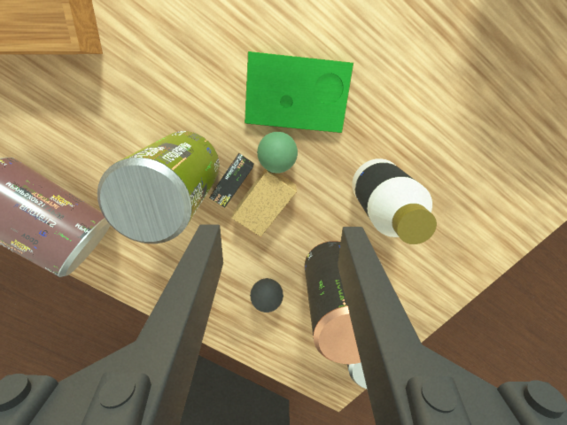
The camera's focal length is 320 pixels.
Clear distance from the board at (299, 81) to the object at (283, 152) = 0.6 centimeters
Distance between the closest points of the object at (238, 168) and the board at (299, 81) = 3.1 centimeters
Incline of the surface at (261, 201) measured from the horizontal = 0°
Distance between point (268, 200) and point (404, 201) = 13.3 centimeters
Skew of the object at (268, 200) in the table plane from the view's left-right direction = 53°
